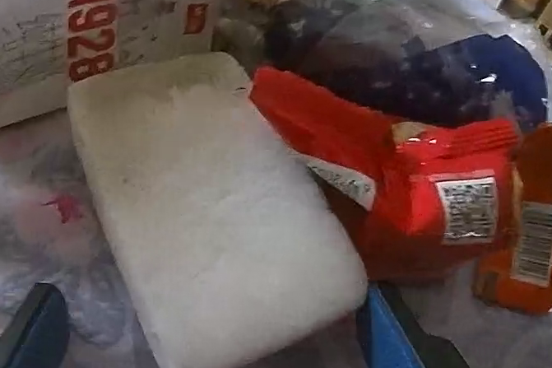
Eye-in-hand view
Side to side, the width of the white foam block is about 2.2 inches.
Between the red-and-white carton and the red snack bag, the one more in the foreground is the red snack bag.
